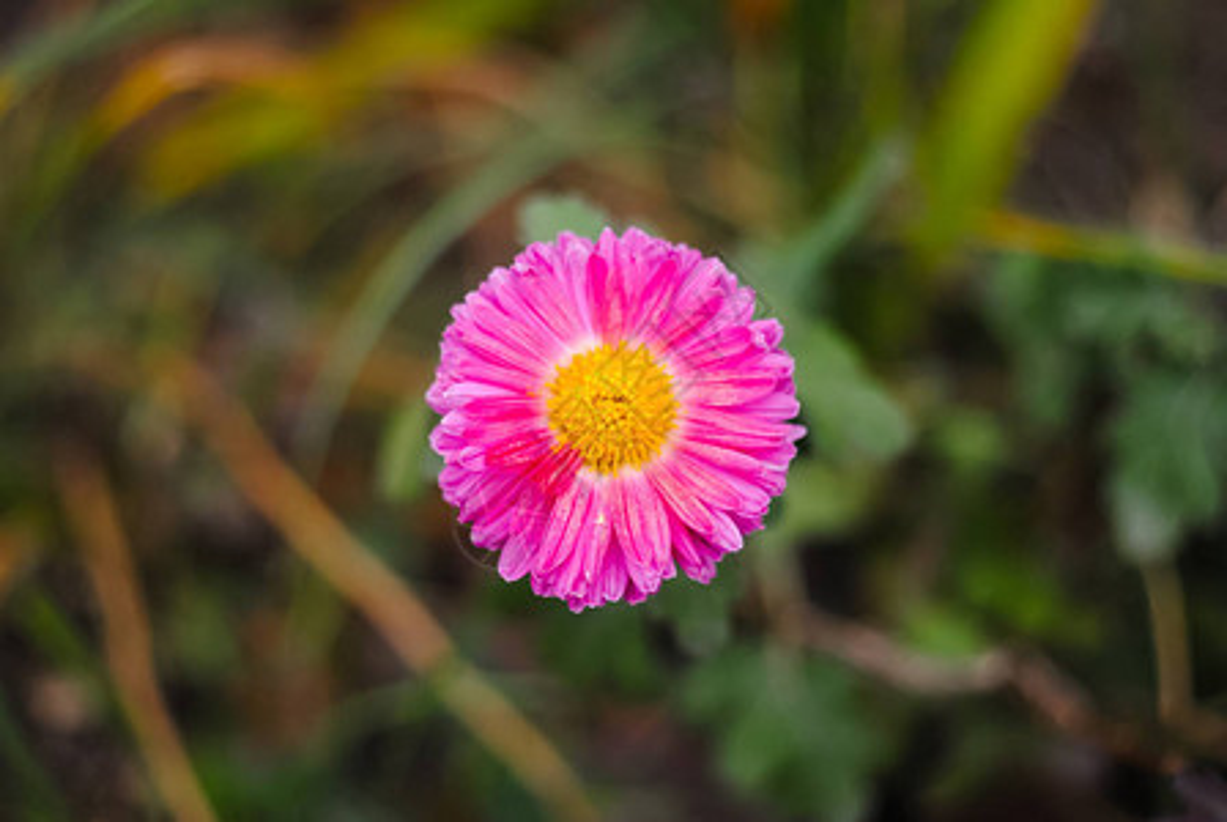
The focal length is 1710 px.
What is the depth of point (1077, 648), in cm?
28.0
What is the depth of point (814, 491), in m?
0.285
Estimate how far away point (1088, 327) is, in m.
0.251
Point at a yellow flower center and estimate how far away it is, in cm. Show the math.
Position in the image: (612, 406)
Endpoints: (549, 384), (669, 428)
Size in the image = sqrt((669 - 549)^2 + (428 - 384)^2) = 128 px
Actual size ≈ 1.5 cm
Distance = focal length * actual size / size in the image = 1710 * 1.5 / 128 = 20.0 cm
